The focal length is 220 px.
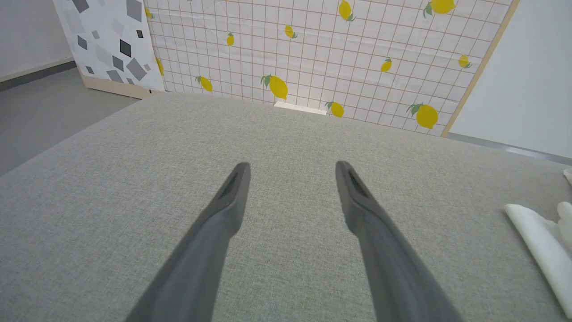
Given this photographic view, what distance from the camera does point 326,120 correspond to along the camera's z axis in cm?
39.0

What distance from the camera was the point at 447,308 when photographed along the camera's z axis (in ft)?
0.159

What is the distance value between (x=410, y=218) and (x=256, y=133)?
0.221 m

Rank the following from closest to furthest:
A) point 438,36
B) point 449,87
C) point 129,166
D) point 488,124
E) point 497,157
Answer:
point 129,166
point 497,157
point 438,36
point 449,87
point 488,124

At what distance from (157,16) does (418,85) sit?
1.048 metres

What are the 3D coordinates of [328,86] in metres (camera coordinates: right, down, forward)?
(0.169, -0.267, 0.856)

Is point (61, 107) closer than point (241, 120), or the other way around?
point (241, 120)

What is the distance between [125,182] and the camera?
0.231 metres

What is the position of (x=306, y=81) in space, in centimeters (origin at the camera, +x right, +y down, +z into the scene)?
(8.4, -29.0, 86.7)

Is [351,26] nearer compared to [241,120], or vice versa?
[241,120]

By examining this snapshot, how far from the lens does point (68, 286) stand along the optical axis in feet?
0.496

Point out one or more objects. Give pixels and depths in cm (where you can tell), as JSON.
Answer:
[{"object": "worktop", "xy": [290, 129], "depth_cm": 33.9}, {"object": "screen", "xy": [313, 44], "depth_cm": 78.4}, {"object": "garment", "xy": [536, 242]}]

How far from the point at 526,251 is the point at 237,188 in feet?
0.925

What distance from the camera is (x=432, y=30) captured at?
0.675 m

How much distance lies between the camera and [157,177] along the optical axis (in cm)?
23.9

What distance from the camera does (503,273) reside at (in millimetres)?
176

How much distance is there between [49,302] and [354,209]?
0.728 feet

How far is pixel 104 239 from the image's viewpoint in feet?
0.590
